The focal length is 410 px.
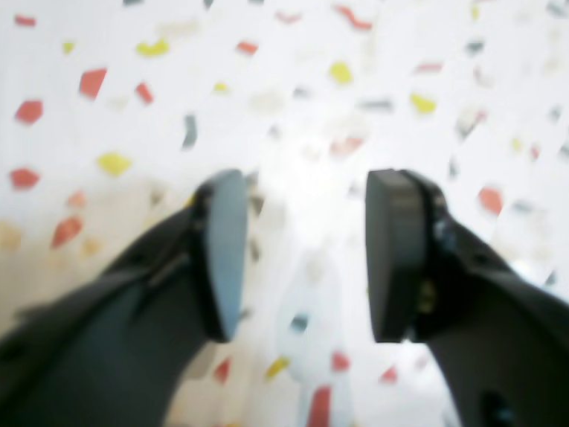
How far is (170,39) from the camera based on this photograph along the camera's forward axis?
16.8cm

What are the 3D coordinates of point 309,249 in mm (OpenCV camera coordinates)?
(10, 14, 156)

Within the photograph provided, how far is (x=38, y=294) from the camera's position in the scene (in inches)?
5.68

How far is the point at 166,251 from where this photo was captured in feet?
0.284

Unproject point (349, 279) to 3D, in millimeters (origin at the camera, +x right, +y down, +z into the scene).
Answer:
(26, 26, 155)

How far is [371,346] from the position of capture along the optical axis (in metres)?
0.150

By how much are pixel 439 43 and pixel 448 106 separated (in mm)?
30

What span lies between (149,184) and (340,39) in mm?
100

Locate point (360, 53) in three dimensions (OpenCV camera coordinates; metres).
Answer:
(0.033, -0.070, 0.175)

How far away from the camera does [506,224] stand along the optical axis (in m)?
0.167

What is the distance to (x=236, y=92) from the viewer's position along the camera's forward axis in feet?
0.544

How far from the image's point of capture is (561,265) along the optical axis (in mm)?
166

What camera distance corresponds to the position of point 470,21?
18.4 cm

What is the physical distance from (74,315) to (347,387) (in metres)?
0.109

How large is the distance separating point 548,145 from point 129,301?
186 millimetres

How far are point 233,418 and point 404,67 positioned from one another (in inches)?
6.19

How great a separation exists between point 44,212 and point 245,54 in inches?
3.82

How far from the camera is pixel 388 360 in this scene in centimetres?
15.0
